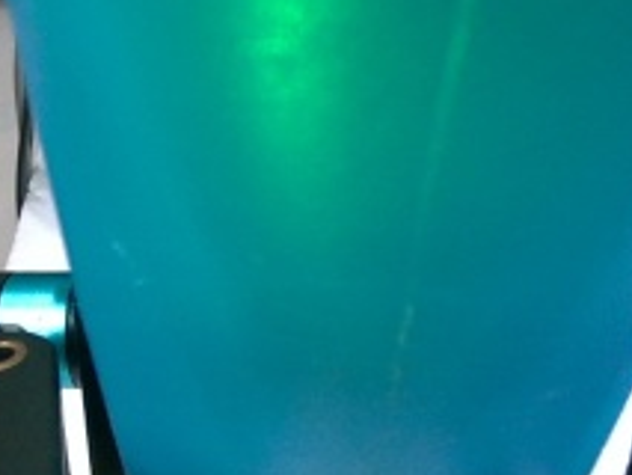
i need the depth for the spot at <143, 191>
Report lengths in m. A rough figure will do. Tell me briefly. It's roughly 0.05 m from the lens.
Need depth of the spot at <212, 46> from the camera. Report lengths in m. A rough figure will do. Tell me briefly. I'd say 0.04 m.
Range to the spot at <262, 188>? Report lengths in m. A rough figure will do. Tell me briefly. Roughly 0.05 m.
